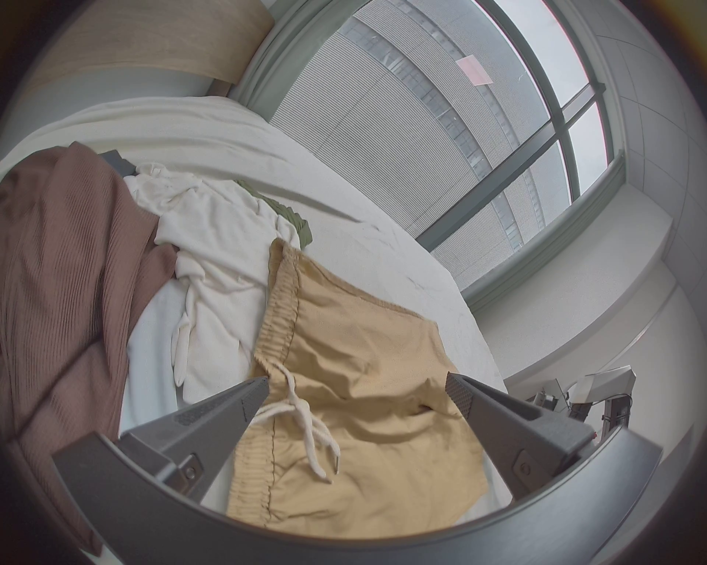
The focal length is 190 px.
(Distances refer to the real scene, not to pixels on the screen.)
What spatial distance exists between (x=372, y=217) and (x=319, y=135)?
2.068 feet

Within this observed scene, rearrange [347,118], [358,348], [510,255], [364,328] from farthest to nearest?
[510,255], [347,118], [364,328], [358,348]

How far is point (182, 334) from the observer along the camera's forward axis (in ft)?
0.350

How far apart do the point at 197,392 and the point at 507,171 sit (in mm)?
1734

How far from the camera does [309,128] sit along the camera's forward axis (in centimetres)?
87.0

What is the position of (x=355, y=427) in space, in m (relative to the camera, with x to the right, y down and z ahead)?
(0.003, 0.157, 0.177)

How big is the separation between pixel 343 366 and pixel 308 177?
0.551 meters

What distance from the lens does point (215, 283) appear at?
141 millimetres

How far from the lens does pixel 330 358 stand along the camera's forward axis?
0.174 metres

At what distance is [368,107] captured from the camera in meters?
0.833

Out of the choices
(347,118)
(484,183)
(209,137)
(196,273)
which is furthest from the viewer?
(484,183)

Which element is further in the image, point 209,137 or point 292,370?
point 209,137

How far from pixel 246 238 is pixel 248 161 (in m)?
0.323

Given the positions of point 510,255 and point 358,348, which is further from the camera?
point 510,255

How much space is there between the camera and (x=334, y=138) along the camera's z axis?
3.053 feet

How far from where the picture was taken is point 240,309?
149mm

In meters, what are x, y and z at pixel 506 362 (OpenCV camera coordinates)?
(1.437, 0.748, 1.403)

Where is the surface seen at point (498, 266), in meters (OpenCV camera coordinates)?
(1.332, -0.148, 1.485)

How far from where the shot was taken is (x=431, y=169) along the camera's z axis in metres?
1.103

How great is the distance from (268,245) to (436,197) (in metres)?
1.377

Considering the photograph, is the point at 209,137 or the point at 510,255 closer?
the point at 209,137

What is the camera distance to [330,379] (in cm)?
16.5

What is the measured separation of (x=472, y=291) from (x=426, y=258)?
2.783ft
